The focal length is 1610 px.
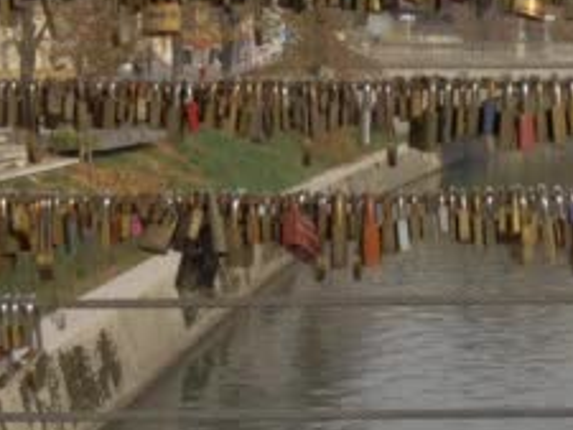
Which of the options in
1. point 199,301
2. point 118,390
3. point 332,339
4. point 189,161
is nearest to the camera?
point 199,301

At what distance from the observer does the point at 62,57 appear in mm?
31552

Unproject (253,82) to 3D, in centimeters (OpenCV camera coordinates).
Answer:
(-8, -33, 401)

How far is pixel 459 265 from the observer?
29.1 m

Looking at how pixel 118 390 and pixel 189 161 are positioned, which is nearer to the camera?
pixel 118 390

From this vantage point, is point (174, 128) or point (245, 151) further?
point (245, 151)

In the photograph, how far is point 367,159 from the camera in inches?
1622

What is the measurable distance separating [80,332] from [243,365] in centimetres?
557

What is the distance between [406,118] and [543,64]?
957 millimetres

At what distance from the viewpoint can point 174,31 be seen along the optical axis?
4.67 metres

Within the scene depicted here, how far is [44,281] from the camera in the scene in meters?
4.21

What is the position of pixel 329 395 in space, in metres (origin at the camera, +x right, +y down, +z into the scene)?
(0.53, 2.20, 19.57)

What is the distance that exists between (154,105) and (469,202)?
82cm

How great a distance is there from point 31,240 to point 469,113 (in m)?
1.11

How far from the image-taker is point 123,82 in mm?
4047

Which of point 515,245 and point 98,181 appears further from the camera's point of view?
point 98,181

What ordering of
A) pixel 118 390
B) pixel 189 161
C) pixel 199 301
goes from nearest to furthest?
1. pixel 199 301
2. pixel 118 390
3. pixel 189 161

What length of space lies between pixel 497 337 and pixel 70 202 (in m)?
19.0

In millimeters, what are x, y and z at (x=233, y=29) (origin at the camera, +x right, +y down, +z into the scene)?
(-173, -607, 5279)

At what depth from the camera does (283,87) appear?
4.01m

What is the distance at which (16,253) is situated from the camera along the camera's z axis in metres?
4.01

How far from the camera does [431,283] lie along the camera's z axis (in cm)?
2729

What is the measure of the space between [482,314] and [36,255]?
20.8 m
